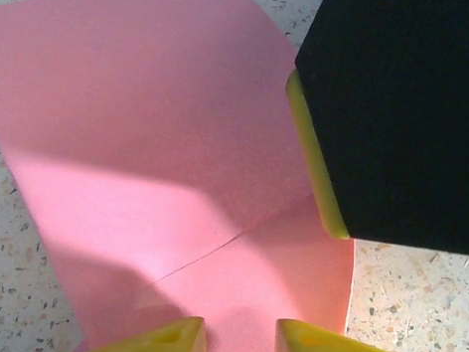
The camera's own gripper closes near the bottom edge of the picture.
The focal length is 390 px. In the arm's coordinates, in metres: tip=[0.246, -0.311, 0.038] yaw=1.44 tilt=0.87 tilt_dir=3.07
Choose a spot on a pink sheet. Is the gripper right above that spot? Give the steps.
Pink sheet: at (131, 98)
Going straight down, the gripper lands at: (246, 341)
Error right in the image ≈ -0.045 m
Error up in the image ≈ 0.089 m
Image right, in the arm's axes = (cos(yaw), sin(yaw)) = (cos(1.44), sin(1.44)) = (0.130, 0.991)
Image up, in the arm's axes = (-sin(yaw), cos(yaw)) = (-0.991, 0.130)
Move = error right × image right + error up × image up = -0.045 × (0.130, 0.991) + 0.089 × (-0.991, 0.130) = (-0.094, -0.033) m
Goal = tip + move = (0.246, -0.311) + (-0.094, -0.033) = (0.152, -0.344) m
Distance to move = √((-0.094)² + (-0.033)²) = 0.100 m
Lined up (within 0.02 m)? 0.100 ≥ 0.02, so no
